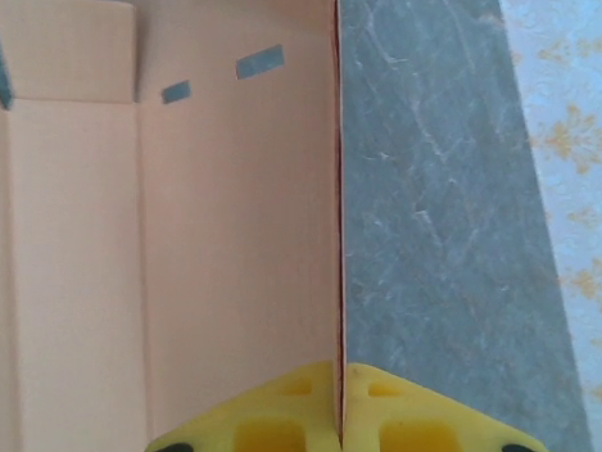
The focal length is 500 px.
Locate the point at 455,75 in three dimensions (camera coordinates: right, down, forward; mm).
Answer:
(103, -101, 323)

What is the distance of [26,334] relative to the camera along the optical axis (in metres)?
0.170

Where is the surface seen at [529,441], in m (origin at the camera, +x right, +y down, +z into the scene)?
(0.030, 0.028, 0.064)

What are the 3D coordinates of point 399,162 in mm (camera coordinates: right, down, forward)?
(59, -38, 294)

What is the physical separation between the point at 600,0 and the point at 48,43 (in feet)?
1.090

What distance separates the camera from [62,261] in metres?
0.174

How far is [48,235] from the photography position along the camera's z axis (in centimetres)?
17.2

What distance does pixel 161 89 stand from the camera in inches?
7.10

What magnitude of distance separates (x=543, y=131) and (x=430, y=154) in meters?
0.145

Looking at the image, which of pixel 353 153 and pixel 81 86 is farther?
pixel 353 153

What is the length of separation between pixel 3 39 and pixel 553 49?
13.65 inches

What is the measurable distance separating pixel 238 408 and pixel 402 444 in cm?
2.4

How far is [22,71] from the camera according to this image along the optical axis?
0.166 m

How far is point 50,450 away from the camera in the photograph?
0.181 m

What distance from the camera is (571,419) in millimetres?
502

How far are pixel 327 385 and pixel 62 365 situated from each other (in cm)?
12.9

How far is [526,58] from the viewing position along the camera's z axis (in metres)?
0.369

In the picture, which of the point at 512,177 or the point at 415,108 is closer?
the point at 415,108

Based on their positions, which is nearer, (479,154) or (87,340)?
(87,340)

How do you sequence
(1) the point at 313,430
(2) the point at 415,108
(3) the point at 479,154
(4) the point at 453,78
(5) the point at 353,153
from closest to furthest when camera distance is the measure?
(1) the point at 313,430
(5) the point at 353,153
(2) the point at 415,108
(4) the point at 453,78
(3) the point at 479,154

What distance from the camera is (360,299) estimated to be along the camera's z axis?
0.281 m

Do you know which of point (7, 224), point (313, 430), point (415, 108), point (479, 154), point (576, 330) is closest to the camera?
point (313, 430)

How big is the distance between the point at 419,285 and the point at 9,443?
22.3 cm
